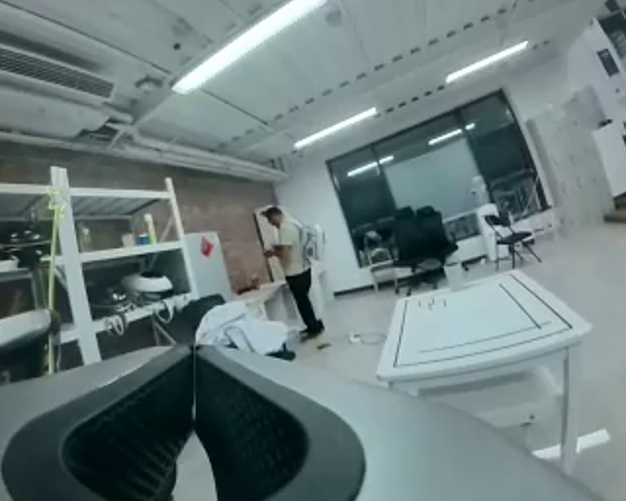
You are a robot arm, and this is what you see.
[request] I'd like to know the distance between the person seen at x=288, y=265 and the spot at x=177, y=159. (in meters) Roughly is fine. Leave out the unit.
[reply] 1.9
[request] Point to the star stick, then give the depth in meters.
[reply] Not in view
